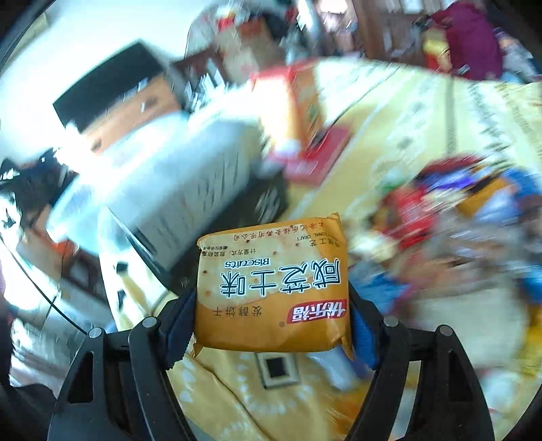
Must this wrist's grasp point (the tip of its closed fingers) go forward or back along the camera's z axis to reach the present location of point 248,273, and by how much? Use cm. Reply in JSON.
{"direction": "back", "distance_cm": 3.4}

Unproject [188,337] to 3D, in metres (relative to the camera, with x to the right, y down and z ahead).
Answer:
(-0.038, 0.052, 0.081)

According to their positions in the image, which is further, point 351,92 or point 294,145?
point 351,92

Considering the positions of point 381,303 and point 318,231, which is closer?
point 318,231

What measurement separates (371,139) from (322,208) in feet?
0.583

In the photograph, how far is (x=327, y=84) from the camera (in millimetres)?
552

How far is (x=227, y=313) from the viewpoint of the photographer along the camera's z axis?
88mm

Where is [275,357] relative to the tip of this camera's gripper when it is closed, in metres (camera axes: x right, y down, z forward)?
(0.003, 0.072, 0.018)

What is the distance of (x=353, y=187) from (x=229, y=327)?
22.8cm

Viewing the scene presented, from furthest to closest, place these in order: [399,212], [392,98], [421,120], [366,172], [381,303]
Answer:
[392,98], [421,120], [366,172], [399,212], [381,303]

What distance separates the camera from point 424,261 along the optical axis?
0.463 ft

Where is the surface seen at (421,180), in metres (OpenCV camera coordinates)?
(0.173, -0.052, 0.187)

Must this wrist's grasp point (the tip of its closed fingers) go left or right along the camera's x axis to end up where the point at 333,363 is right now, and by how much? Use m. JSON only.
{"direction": "right", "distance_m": 0.048}

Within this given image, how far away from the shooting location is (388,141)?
11.37 inches

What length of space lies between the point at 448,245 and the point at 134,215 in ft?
0.808

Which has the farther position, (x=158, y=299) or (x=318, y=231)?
(x=158, y=299)

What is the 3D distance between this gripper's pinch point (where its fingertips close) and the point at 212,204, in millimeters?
88

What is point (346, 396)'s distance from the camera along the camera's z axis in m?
0.109

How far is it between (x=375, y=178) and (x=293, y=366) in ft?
0.796

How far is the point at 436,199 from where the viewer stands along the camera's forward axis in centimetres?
15.7

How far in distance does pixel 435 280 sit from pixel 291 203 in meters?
0.192

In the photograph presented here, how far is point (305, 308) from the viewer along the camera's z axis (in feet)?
0.270

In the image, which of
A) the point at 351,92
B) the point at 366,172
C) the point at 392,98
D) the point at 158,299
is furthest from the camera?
the point at 351,92

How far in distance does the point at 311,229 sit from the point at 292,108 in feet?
0.685

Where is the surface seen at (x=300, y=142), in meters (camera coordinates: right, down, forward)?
(0.044, -0.120, 0.280)

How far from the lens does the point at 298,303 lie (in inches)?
3.30

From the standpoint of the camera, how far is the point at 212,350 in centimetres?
16.2
